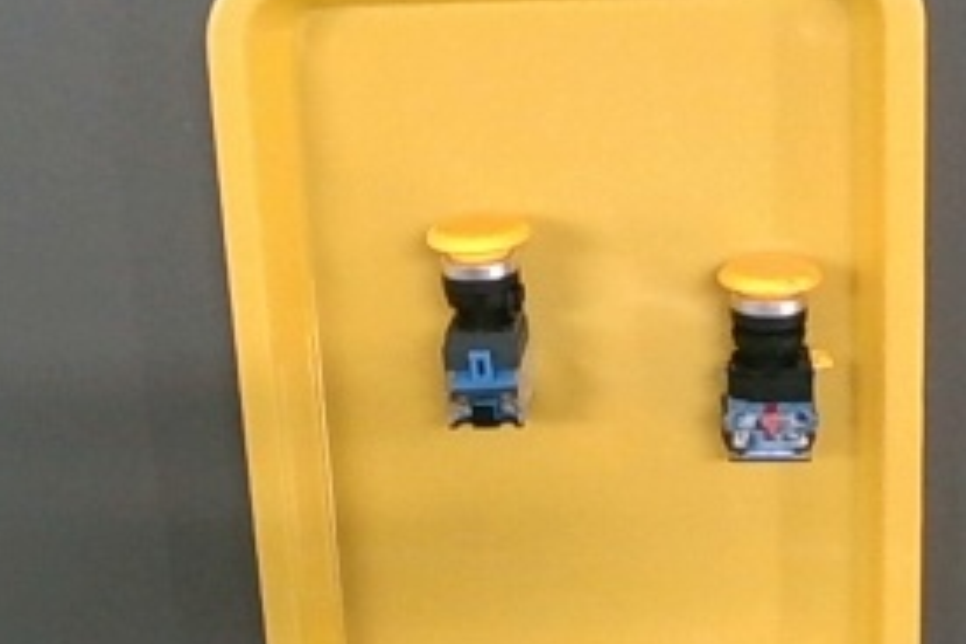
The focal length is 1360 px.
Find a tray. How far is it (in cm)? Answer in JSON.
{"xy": [575, 586], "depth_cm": 57.2}
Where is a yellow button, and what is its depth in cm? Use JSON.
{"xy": [481, 236], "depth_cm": 50.4}
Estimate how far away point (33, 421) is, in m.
0.573
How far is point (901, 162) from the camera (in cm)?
50.2
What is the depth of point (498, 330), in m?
0.512
